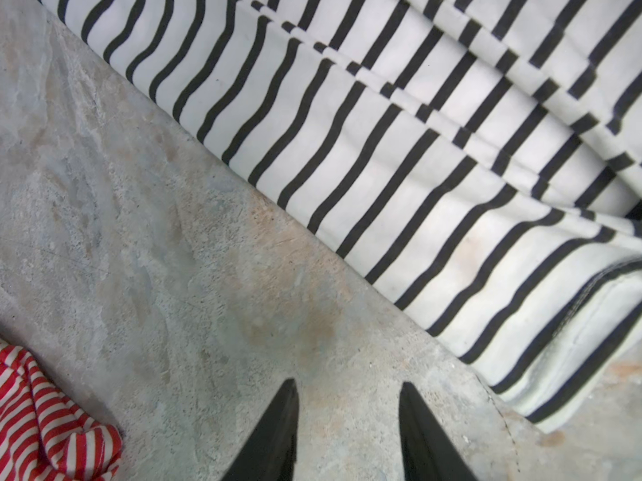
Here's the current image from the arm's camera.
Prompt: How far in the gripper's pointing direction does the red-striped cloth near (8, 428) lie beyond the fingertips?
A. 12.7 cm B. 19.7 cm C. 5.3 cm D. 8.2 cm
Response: C

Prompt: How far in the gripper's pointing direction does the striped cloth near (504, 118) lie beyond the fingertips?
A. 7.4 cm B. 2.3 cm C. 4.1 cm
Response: A

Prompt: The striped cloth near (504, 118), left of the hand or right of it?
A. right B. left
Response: A

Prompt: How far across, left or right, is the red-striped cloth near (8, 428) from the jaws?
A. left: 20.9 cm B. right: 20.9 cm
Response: A

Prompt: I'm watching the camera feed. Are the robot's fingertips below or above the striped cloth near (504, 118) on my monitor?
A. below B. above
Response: A

